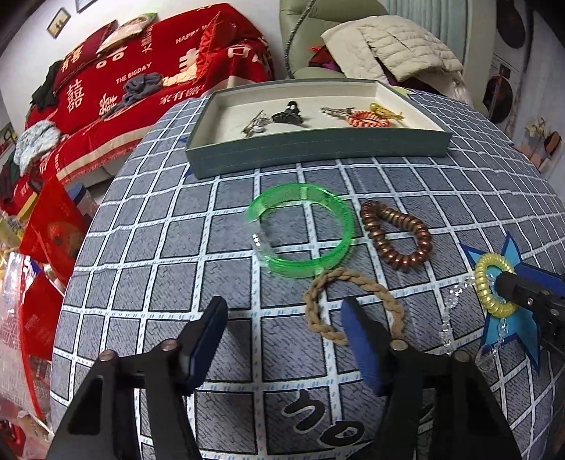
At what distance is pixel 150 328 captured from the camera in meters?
0.12

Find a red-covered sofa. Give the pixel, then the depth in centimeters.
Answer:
(142, 82), 92.9 centimeters

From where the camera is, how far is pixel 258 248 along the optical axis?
138mm

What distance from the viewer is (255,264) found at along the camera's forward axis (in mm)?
147

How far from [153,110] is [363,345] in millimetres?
1167

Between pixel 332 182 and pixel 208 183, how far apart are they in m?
0.12

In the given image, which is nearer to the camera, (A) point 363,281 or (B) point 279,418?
(B) point 279,418

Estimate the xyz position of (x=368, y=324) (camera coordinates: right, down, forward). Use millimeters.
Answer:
(37, 40, 85)

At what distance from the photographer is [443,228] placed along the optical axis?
0.15m

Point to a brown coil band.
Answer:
(395, 235)

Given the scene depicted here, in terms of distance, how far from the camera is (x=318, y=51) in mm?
833

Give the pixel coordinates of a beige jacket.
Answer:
(392, 45)

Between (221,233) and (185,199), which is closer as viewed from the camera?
(221,233)

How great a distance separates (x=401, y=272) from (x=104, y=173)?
151.0 cm

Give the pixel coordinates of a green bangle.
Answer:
(303, 231)

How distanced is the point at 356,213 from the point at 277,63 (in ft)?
5.41

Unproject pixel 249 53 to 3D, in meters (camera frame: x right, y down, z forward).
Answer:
(-0.130, -0.707, 0.697)

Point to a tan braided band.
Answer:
[312,303]

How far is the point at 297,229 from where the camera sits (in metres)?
0.16

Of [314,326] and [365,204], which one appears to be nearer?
[314,326]

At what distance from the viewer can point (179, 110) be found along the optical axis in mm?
370

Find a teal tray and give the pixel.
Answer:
(318,152)

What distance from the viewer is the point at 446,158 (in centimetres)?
21.6
